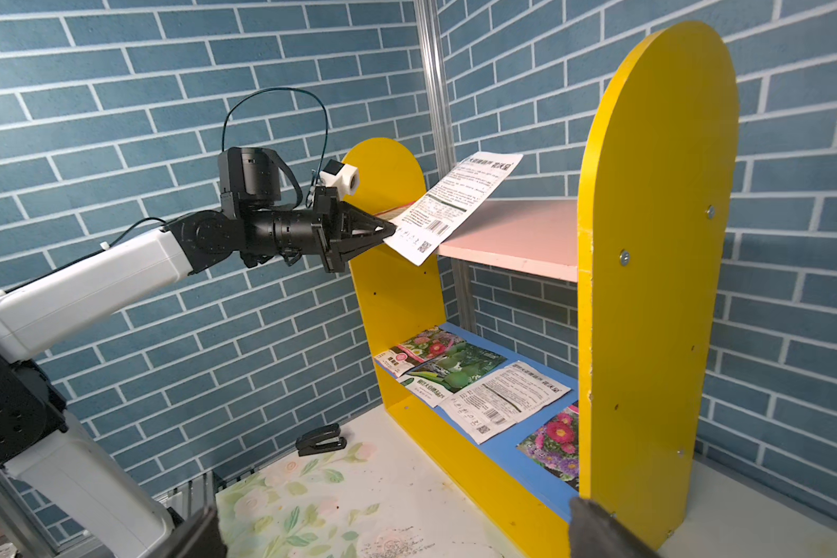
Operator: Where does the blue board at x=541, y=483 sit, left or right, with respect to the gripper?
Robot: right
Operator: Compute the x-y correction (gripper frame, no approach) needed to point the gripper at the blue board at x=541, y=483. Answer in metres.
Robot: 0.181 right and 0.268 down
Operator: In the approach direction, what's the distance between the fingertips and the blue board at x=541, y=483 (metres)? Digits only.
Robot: 0.233
